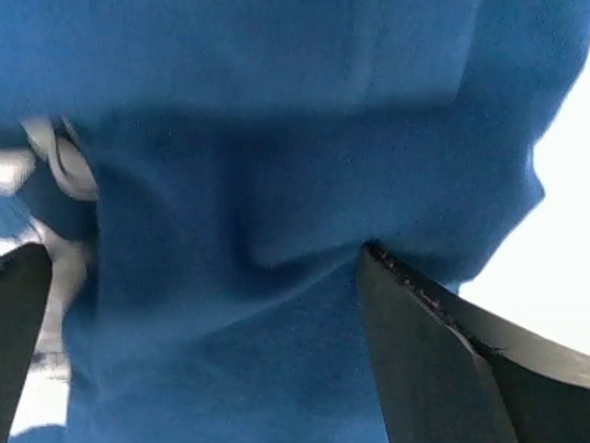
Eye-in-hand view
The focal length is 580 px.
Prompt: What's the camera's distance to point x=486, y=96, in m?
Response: 0.13 m.

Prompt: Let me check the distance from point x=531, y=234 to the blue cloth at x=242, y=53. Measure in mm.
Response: 85 mm.

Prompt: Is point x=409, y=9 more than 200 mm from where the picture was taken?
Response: No.

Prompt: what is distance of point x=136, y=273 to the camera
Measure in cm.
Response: 13 cm.

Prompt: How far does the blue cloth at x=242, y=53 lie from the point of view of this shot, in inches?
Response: 4 in.

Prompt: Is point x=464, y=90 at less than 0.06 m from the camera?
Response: No.

